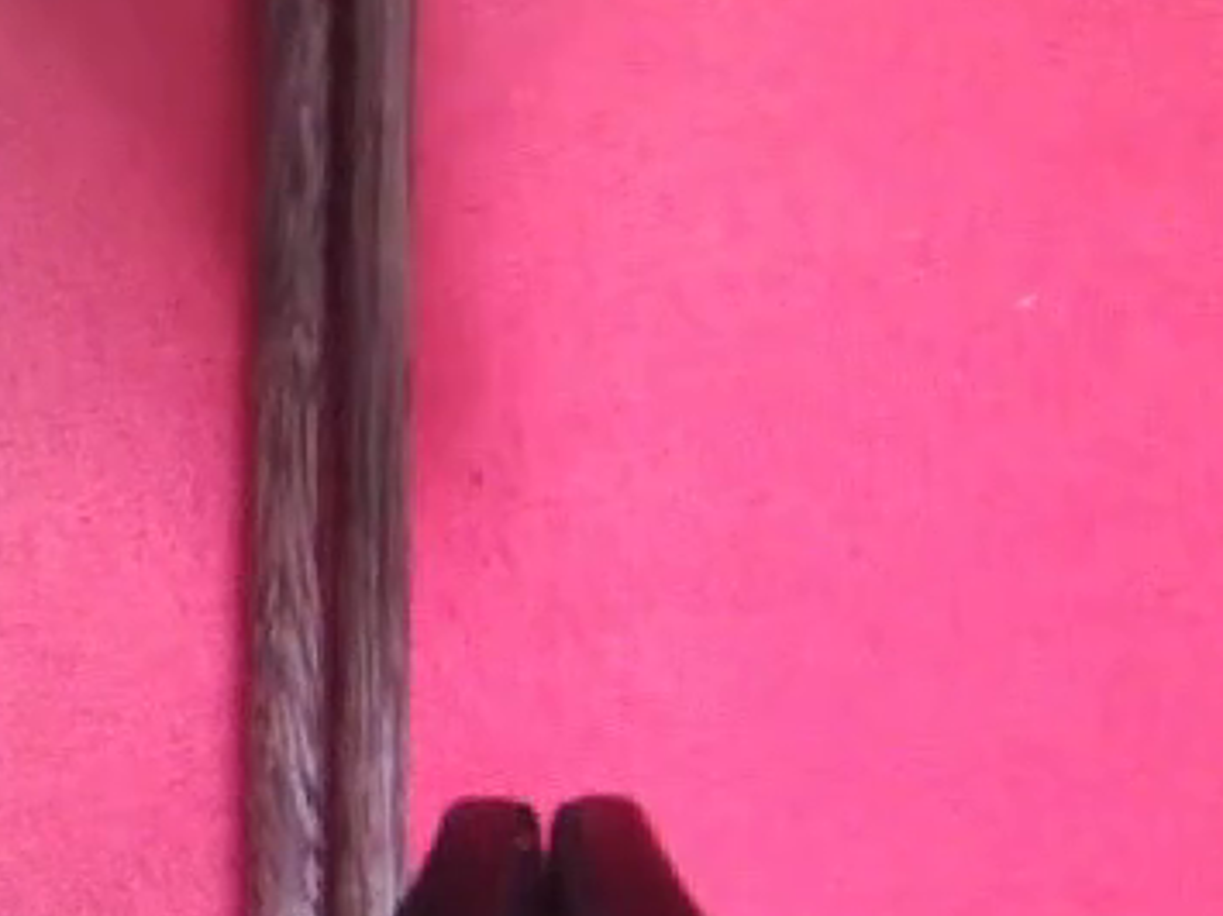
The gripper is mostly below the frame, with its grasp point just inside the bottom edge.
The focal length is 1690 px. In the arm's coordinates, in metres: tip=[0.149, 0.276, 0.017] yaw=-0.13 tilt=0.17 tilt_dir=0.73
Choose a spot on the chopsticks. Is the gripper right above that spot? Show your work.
Chopsticks: pixel (329, 315)
Spot straight below the gripper: (473, 696)
Offset right in the picture ≈ -0.014 m
Offset up in the picture ≈ 0.036 m
Picture right, in the arm's axes = (cos(yaw), sin(yaw)) = (cos(-0.13), sin(-0.13)) = (0.992, -0.130)
Picture up, in the arm's axes = (-sin(yaw), cos(yaw)) = (0.130, 0.992)
Move = offset right * picture right + offset up * picture up = -0.014 * (0.992, -0.130) + 0.036 * (0.130, 0.992) = (-0.009, 0.038) m
New position = tip + move = (0.149, 0.276) + (-0.009, 0.038) = (0.140, 0.314) m
Distance to move = sqrt((-0.009)^2 + 0.038^2) = 0.039 m
Lined up (within 0.02 m)? 0.039 >= 0.02, so no
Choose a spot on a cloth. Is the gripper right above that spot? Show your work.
Cloth: pixel (990, 315)
Spot straight below the gripper: (473, 696)
Offset right in the picture ≈ 0.048 m
Offset up in the picture ≈ 0.035 m
Picture right, in the arm's axes = (cos(yaw), sin(yaw)) = (cos(-0.13), sin(-0.13)) = (0.992, -0.130)
Picture up, in the arm's axes = (-sin(yaw), cos(yaw)) = (0.130, 0.992)
Move = offset right * picture right + offset up * picture up = 0.048 * (0.992, -0.130) + 0.035 * (0.130, 0.992) = (0.052, 0.028) m
New position = tip + move = (0.149, 0.276) + (0.052, 0.028) = (0.201, 0.304) m
Distance to move = sqrt(0.052^2 + 0.028^2) = 0.059 m
Lined up (within 0.02 m)? 0.059 >= 0.02, so no
